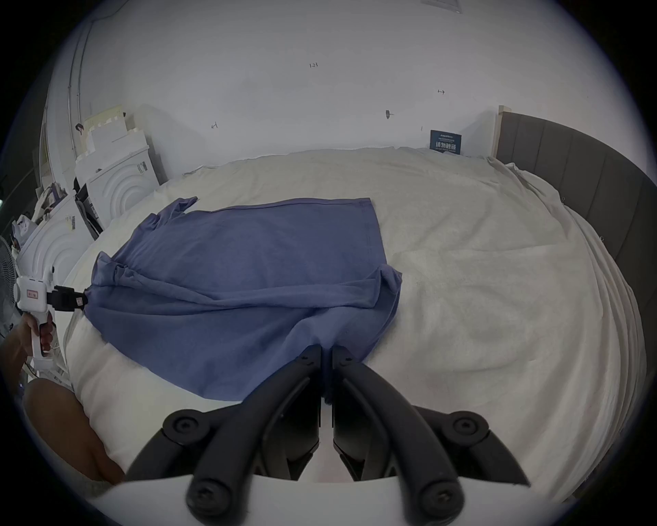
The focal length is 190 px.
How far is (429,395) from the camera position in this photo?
114 millimetres

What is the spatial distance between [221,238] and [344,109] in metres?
0.87

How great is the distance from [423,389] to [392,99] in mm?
1053

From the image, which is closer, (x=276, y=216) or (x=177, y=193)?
(x=276, y=216)

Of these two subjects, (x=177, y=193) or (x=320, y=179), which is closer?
(x=320, y=179)

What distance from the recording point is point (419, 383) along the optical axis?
12.3 centimetres

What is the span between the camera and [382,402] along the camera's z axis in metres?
0.06

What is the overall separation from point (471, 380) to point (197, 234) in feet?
1.38

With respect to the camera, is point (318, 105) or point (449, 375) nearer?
point (449, 375)

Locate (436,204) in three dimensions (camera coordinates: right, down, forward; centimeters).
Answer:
(19.5, -10.6, 30.7)

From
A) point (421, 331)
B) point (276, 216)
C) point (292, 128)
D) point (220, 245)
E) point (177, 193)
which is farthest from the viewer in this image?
point (292, 128)

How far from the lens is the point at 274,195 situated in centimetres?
39.5

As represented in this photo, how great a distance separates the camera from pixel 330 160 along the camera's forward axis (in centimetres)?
57.1

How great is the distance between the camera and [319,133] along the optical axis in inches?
33.09

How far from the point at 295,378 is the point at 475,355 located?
0.519 ft

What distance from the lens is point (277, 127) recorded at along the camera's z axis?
0.84 m

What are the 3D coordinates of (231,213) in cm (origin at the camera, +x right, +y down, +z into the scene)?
(-18.7, -9.6, 33.6)

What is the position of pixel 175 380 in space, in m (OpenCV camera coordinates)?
(-0.148, 0.113, 0.126)

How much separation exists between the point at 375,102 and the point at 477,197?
72.5 centimetres

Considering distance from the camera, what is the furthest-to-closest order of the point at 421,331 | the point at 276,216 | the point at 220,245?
the point at 276,216 > the point at 220,245 > the point at 421,331

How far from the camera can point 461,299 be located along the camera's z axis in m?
0.17

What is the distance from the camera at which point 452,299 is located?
0.568 ft

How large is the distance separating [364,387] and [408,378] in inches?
3.49
